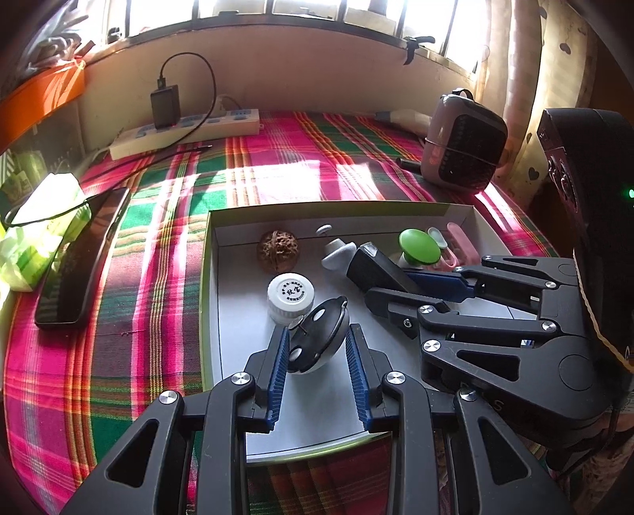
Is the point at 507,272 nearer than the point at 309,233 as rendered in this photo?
Yes

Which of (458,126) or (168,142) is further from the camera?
(168,142)

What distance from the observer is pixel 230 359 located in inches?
4.90

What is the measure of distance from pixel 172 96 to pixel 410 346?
42.8cm

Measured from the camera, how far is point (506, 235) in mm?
257

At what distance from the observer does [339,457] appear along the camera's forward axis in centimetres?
10.0

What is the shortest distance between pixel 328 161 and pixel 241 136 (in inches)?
5.59

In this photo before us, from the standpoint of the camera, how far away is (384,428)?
6.5 centimetres

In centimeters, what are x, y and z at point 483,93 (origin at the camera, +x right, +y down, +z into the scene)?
(37.9, -40.1, 34.8)

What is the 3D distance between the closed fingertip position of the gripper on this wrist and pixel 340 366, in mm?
25

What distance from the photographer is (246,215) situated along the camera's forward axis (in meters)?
0.16

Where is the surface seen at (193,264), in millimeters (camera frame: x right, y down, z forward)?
(-90, -4, 164)

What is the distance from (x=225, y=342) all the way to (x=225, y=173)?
7.52 inches

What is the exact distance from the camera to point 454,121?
215 millimetres

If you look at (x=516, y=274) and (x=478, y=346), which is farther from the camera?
(x=516, y=274)

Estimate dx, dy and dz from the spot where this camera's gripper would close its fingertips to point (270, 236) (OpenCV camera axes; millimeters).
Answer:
(-30, -56, 26)

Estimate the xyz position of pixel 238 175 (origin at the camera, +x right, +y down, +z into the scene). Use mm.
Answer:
(-84, -101, 241)

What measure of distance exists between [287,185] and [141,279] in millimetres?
164

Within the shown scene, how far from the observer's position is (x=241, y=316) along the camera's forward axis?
142mm

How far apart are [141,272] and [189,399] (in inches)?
5.15

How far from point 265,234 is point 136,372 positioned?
126 millimetres

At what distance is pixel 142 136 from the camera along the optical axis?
0.859ft

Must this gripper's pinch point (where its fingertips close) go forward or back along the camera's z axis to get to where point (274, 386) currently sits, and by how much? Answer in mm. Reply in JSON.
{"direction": "back", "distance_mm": 54}

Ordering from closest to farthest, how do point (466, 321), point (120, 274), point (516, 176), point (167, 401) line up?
point (167, 401) < point (466, 321) < point (120, 274) < point (516, 176)

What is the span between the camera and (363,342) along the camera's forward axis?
100mm

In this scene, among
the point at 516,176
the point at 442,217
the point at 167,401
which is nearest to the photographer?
the point at 167,401

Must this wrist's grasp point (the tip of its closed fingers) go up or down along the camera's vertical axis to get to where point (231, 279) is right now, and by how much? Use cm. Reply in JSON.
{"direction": "up", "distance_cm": 2.8}
